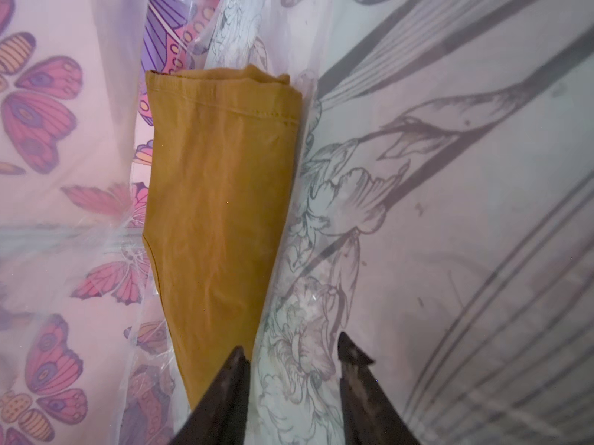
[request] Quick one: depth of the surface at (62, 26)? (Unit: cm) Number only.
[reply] 25.7
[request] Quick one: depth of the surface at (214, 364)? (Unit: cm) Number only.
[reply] 18.2
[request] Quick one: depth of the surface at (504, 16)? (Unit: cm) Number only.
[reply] 7.2
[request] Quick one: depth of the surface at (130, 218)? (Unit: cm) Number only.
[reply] 53.5
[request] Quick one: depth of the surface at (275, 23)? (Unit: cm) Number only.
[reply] 17.1
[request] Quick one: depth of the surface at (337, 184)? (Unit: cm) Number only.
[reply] 12.2
